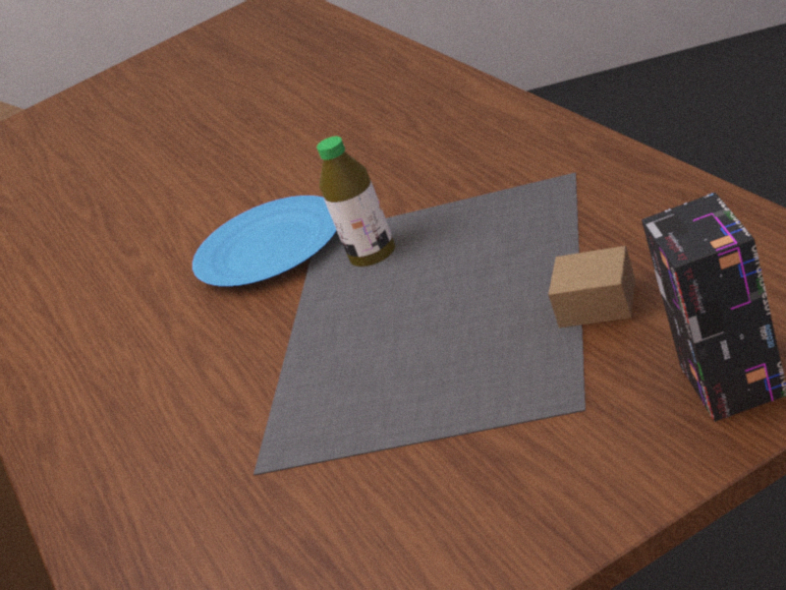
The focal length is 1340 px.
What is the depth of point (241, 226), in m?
1.758
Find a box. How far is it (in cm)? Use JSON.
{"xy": [716, 305], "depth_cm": 110.9}
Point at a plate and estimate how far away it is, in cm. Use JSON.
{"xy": [264, 241], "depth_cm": 171.7}
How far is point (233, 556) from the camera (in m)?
1.232
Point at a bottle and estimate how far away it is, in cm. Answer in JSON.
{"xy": [354, 206], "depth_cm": 154.4}
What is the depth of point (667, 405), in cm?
120.8
